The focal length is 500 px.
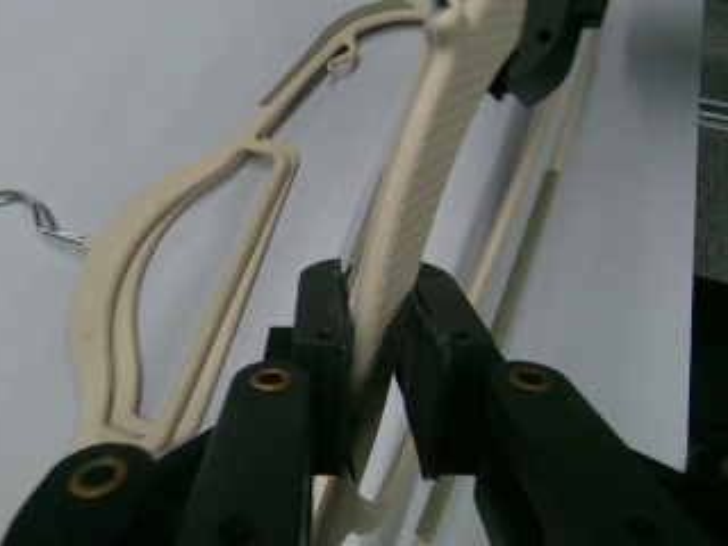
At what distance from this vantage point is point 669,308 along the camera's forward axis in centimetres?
21.7

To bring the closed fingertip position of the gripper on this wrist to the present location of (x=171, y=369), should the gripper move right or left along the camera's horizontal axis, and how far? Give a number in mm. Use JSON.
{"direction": "left", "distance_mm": 79}

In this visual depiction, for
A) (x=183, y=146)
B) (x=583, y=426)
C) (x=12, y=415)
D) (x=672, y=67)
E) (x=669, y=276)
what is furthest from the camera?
(x=672, y=67)

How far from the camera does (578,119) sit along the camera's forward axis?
26.5 cm

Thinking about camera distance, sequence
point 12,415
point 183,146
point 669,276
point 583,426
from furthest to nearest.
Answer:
point 183,146 > point 669,276 > point 12,415 > point 583,426

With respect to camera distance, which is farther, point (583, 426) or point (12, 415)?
point (12, 415)

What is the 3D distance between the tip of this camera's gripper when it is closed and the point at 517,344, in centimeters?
11.5

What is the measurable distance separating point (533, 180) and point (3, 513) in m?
0.265

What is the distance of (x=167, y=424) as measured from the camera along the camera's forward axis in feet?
0.614

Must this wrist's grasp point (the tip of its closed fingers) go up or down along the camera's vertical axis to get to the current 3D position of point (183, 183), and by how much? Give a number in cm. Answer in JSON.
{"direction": "up", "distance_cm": 5.2}

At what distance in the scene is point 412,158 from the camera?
80mm

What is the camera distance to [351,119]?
26.4cm

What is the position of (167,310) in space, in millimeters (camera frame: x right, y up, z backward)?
(-87, -17, -211)

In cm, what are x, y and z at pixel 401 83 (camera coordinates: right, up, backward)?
(2.0, 10.5, -27.7)

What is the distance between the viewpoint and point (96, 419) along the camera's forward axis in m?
0.187

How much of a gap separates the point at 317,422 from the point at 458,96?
2.28 inches

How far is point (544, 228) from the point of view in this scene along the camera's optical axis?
0.234 metres

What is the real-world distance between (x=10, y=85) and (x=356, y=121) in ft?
0.688

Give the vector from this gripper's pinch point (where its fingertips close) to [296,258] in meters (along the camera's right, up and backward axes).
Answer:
(-0.030, 0.014, -0.111)

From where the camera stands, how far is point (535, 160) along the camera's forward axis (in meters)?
0.252

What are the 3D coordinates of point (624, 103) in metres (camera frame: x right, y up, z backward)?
(0.135, 0.089, -0.270)

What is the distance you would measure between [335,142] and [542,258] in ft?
0.381

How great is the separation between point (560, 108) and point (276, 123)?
5.91 inches

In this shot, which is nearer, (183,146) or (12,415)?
(12,415)

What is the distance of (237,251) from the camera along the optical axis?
0.224 m

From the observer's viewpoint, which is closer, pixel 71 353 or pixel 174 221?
pixel 71 353
